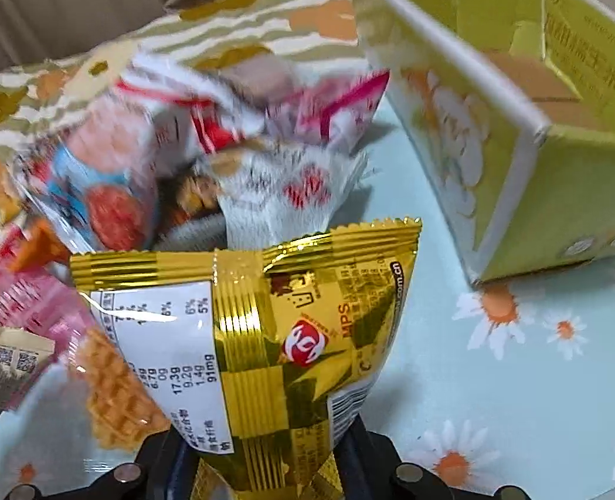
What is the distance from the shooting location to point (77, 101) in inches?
31.98

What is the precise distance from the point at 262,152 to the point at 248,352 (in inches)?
5.78

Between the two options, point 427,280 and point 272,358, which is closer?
point 272,358

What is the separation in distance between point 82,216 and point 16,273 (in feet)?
0.358

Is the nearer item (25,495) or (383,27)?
(25,495)

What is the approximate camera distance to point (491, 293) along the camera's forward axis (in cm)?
20.0

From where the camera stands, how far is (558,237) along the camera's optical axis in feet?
0.523

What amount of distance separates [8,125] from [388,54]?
1.118 m

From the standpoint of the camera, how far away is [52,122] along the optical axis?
0.788 meters

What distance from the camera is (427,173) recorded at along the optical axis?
26.4 centimetres

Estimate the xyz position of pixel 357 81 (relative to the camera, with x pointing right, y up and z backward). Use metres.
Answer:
(0.044, 0.142, -0.277)

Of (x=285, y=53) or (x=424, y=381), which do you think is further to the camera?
(x=285, y=53)

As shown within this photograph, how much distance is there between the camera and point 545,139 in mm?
106

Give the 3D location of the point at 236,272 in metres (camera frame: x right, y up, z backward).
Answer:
(-0.015, -0.005, -0.073)

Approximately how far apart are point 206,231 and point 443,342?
0.146 m

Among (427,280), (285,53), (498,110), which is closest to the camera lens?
(498,110)

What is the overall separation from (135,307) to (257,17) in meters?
1.110

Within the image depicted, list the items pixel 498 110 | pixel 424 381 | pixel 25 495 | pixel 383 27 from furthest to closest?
1. pixel 383 27
2. pixel 424 381
3. pixel 498 110
4. pixel 25 495

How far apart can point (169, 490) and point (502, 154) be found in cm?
16.2

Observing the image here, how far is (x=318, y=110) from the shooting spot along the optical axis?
26.9cm

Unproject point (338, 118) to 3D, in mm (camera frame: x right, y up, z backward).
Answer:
(26, 105, -274)

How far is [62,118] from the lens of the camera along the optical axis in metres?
0.784

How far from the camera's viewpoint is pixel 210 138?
0.185 m
